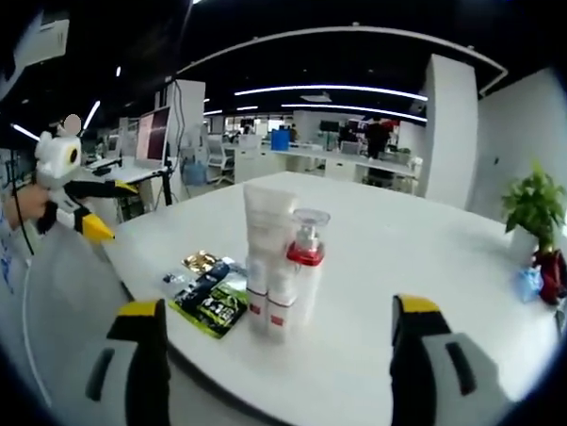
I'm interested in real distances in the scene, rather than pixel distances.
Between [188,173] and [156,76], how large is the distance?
3179mm

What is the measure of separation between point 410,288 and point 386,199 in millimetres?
632

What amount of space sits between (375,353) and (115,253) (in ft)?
1.808

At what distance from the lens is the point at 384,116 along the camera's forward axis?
14.311ft

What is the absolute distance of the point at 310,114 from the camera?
4885 mm

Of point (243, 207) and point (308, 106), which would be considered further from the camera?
point (308, 106)

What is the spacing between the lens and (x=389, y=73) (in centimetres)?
274.6

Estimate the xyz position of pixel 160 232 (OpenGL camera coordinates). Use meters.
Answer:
(-0.333, -0.053, -0.462)

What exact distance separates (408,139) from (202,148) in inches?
193.52

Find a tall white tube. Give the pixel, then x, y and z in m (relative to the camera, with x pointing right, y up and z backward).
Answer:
(266, 221), at (-0.018, -0.009, -0.209)

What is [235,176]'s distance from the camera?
322.5 centimetres

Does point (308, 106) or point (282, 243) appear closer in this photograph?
point (282, 243)

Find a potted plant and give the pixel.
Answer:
(534,207)

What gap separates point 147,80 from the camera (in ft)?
1.385

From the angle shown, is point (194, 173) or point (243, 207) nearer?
point (243, 207)

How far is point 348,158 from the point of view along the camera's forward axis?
2575 millimetres

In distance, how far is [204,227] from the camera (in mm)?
508

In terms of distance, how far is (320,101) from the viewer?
4.600m

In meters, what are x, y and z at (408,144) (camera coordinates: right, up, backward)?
(3.266, 1.769, -4.201)

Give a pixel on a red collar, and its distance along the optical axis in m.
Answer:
[307,252], 0.198 m
